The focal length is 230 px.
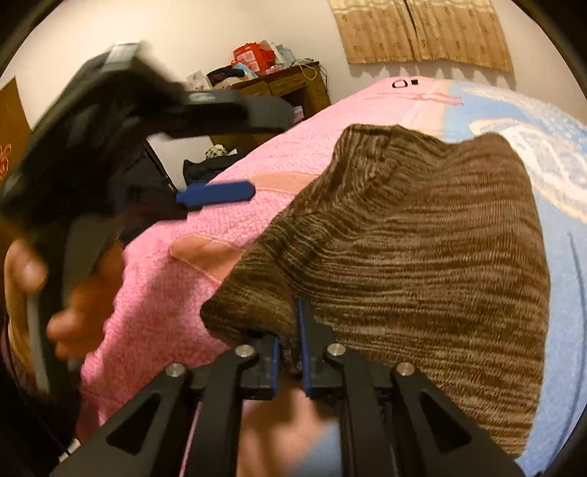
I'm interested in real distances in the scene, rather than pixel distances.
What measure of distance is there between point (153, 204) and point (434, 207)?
0.176 metres

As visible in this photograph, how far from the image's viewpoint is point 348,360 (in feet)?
0.225

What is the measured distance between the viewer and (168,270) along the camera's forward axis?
20.1cm

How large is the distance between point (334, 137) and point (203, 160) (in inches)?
64.93

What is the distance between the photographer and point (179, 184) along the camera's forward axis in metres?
1.561

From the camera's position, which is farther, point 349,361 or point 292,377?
point 292,377

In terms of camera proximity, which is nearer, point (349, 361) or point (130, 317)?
point (349, 361)

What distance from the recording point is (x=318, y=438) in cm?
7.5

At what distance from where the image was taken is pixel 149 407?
0.046 m

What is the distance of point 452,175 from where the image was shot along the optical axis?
11.4cm

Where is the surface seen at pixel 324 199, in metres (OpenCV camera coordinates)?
(0.026, -0.036, 0.152)

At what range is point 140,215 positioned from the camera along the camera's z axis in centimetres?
12.5

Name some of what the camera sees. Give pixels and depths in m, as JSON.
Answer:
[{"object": "brown knit garment", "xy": [421, 257], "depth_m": 0.101}, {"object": "wooden desk", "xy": [286, 87], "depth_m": 1.415}]

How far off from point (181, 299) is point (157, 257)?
0.095 m

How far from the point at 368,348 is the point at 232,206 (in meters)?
0.199

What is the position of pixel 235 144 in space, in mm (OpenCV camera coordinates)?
(-384, -795, 1522)

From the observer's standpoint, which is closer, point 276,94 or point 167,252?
point 167,252

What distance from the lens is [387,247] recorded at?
117mm
